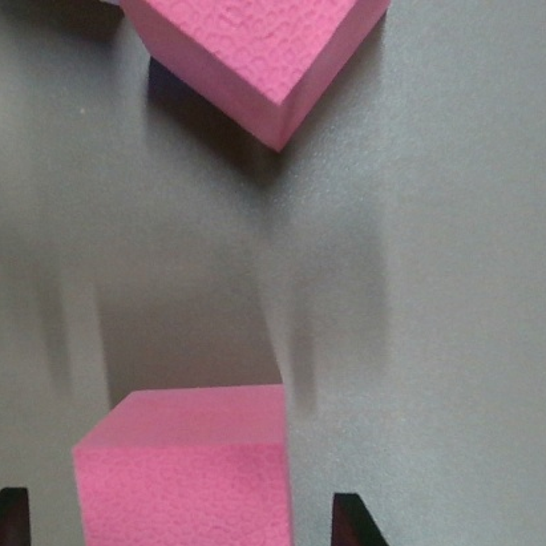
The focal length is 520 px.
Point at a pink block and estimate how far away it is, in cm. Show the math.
Pixel: (181, 470)
Edge pixels: (82, 521), (289, 510)
Size in pixels = sqrt((289 - 82)^2 + (521 - 510)^2) = 207 px
True size ≈ 5.8 cm
Distance from the camera = focal length * true size / size in pixels = 520 * 5.8 / 207 = 14.6 cm
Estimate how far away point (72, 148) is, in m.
0.195
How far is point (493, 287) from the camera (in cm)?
18.3
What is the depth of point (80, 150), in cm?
19.4
